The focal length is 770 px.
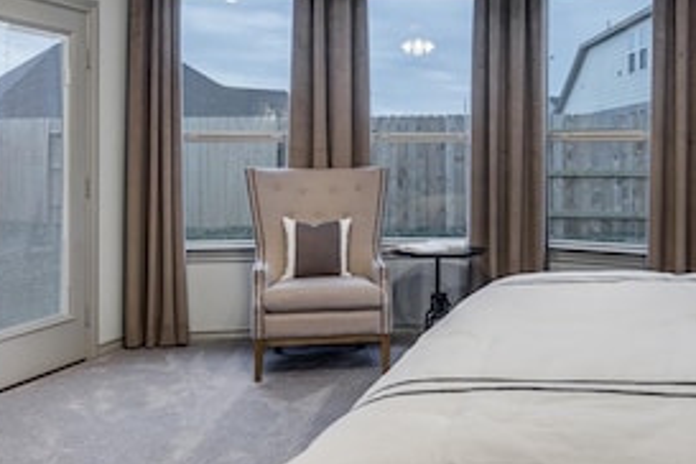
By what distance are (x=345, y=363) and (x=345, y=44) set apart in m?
1.95

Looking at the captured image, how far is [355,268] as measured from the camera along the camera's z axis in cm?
464

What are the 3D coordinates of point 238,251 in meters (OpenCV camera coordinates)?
(-0.67, 0.10, 5.10)

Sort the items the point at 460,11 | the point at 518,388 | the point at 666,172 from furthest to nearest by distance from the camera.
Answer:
the point at 460,11
the point at 666,172
the point at 518,388

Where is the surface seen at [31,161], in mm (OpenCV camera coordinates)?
(-1653, -399, 4334)

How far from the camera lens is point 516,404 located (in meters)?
1.47

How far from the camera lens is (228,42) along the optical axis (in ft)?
16.8

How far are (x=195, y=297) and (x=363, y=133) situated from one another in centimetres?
149

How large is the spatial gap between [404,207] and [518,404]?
3818mm

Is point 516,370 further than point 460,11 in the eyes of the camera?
No

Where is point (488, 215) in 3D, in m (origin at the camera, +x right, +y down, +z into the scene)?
(0.90, -0.11, 4.78)

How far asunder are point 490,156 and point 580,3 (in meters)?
1.19

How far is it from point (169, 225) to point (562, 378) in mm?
3623

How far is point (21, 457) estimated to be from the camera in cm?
333

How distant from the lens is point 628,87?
4.58 m

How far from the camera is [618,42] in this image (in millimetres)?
4610

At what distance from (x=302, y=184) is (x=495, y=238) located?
4.09 feet

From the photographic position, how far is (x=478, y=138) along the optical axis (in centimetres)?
475

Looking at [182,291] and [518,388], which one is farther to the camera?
[182,291]

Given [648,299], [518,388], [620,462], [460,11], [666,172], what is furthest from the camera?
[460,11]

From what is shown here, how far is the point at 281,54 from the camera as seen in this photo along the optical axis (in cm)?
516

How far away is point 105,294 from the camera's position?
4.88m
